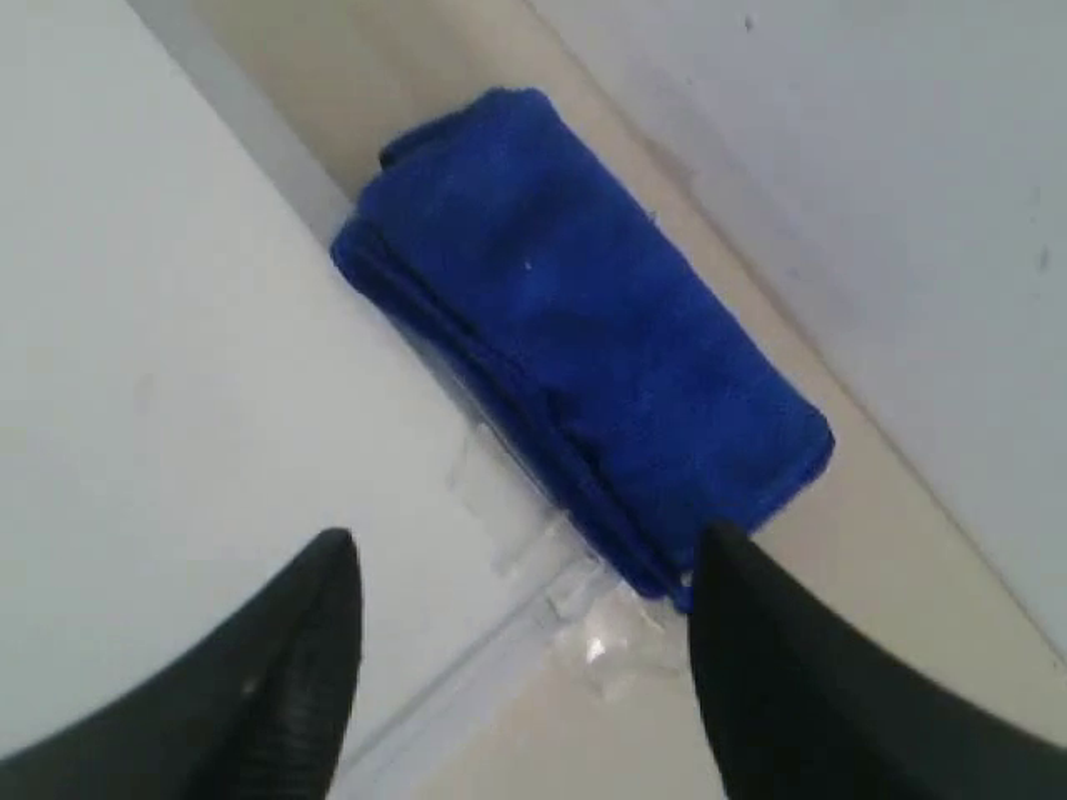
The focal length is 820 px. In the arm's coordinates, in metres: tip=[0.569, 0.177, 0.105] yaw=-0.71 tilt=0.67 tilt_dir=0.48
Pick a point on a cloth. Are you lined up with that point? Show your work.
Cloth: at (576, 342)
Spot straight below the gripper: (406, 581)
Error right in the image ≈ 0.036 m
Error up in the image ≈ 0.061 m
Image right, in the arm's axes = (cos(yaw), sin(yaw)) = (cos(-0.71), sin(-0.71)) = (0.758, -0.652)
Image up, in the arm's axes = (-sin(yaw), cos(yaw)) = (0.652, 0.758)
Move = error right · image right + error up · image up = 0.036 · (0.758, -0.652) + 0.061 · (0.652, 0.758) = (0.067, 0.023) m
Goal = tip + move = (0.569, 0.177) + (0.067, 0.023) = (0.636, 0.200) m
Distance to move = √(0.067² + 0.023²) = 0.071 m
Lined up (within 0.02 m)? 0.071 ≥ 0.02, so no
